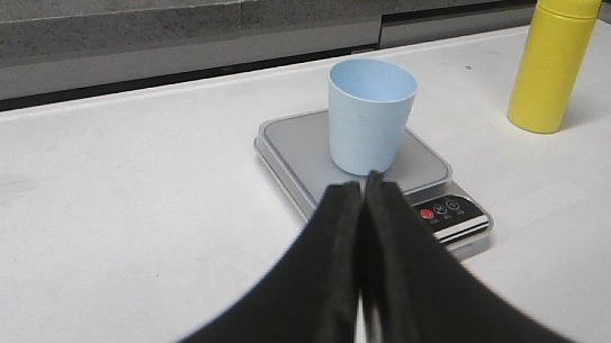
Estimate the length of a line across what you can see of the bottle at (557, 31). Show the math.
Physical span ≈ 6.1 cm
Endpoints: (531, 23), (588, 42)
Span in pixels = √((588 - 531)² + (42 - 23)²) = 60 px
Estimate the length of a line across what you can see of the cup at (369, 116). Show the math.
Physical span ≈ 6.4 cm
Endpoints: (329, 116), (406, 116)
Span in pixels = 406 - 329 = 77 px
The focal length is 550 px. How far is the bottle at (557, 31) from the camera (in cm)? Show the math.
Depth = focal length × physical span / span in pixels = 550 × 6.1 / 60 = 55.9 cm
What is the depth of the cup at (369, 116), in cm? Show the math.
Depth = focal length × physical span / span in pixels = 550 × 6.4 / 77 = 45.7 cm
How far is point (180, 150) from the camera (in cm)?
53.5
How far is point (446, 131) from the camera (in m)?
0.621
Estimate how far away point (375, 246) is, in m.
0.099
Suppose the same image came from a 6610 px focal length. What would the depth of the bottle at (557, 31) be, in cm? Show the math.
Depth = focal length × physical span / span in pixels = 6610 × 6.1 / 60 = 672.0 cm
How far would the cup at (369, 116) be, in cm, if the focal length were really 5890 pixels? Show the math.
Depth = focal length × physical span / span in pixels = 5890 × 6.4 / 77 = 489.6 cm
